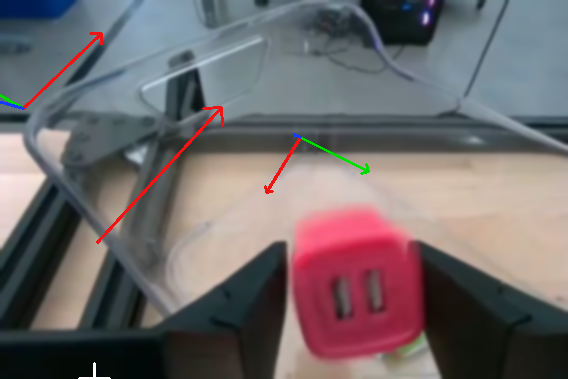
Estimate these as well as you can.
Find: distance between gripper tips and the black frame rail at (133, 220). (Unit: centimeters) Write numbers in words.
Fifteen centimetres.
